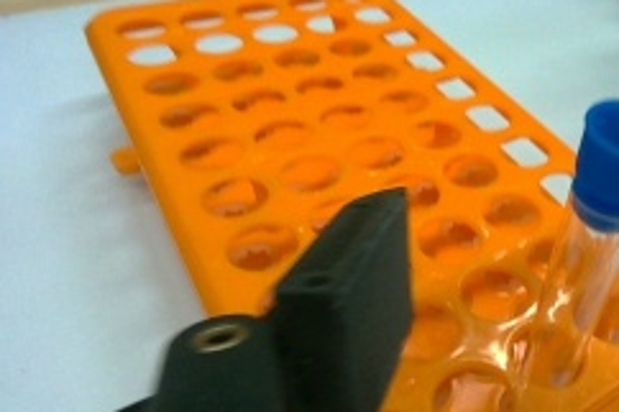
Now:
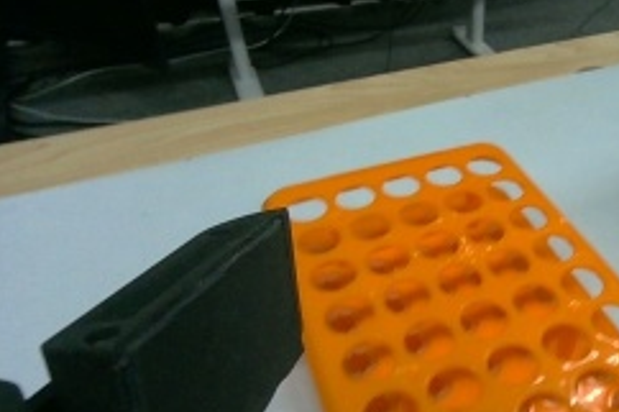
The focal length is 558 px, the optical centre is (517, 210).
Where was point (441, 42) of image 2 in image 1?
out of view
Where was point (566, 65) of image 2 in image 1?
out of view
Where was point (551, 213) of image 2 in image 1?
[422, 33]
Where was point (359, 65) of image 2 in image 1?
out of view
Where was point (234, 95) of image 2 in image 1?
hidden
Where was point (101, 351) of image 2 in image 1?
on the gripper
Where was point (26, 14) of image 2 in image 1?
out of view
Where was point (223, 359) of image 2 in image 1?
on the gripper
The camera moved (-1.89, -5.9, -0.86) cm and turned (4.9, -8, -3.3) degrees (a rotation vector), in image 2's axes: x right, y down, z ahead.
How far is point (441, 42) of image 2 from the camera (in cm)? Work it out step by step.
In image 1: out of view, so can't triangulate
Depth by eye ~ 197.0 cm
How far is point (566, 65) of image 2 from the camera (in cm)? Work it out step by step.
In image 1: out of view, so can't triangulate
Depth by eye ~ 54.2 cm
